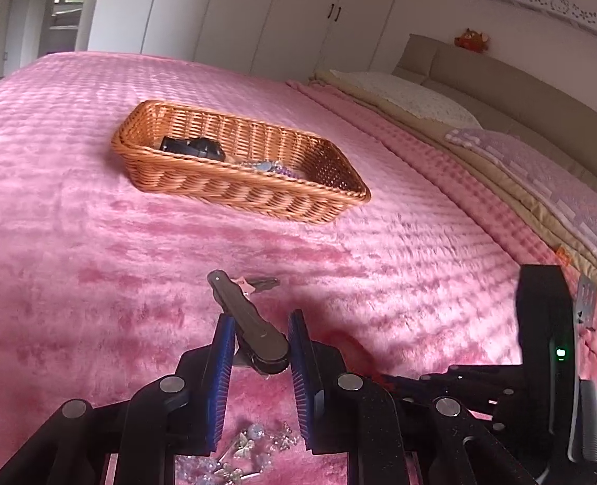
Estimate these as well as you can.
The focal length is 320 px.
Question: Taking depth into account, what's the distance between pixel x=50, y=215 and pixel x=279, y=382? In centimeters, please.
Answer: 24.6 centimetres

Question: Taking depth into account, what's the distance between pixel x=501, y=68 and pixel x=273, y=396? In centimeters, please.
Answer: 186.8 centimetres

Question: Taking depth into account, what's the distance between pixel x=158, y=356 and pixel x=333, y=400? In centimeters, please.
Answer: 14.4 centimetres

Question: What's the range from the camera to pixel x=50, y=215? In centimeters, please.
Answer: 23.0 centimetres

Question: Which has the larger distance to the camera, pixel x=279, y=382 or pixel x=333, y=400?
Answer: pixel x=279, y=382

